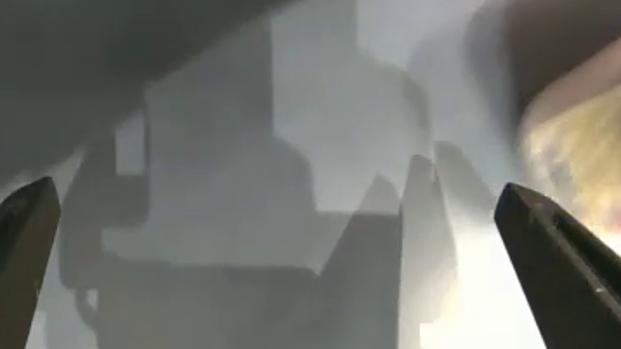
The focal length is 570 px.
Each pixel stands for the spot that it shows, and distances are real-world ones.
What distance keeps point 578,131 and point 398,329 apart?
0.071 metres

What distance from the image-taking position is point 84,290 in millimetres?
165

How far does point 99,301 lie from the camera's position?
0.164m

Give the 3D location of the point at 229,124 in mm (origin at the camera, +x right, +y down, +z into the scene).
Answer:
(-25, -15, 176)

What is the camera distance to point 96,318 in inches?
6.43

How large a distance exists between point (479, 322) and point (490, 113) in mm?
62

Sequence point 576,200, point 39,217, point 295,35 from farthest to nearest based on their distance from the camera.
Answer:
point 295,35
point 576,200
point 39,217

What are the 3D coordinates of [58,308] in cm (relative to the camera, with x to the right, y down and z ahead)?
(-7.7, 4.1, 16.3)

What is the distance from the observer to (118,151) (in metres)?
0.172

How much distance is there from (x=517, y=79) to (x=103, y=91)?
12.7 cm

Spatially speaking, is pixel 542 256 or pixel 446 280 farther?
pixel 446 280

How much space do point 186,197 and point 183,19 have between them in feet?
0.184

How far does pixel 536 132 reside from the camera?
0.551 feet

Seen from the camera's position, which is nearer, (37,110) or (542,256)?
(542,256)

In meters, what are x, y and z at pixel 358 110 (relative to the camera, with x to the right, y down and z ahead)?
(0.014, -0.019, 0.179)

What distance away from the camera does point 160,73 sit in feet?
0.581

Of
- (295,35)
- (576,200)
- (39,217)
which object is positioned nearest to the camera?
(39,217)

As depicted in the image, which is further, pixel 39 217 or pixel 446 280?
pixel 446 280

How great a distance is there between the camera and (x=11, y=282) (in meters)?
0.096

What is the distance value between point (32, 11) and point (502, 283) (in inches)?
6.63

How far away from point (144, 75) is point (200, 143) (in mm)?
28

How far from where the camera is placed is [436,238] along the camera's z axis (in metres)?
0.174

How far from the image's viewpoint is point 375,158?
0.580 ft
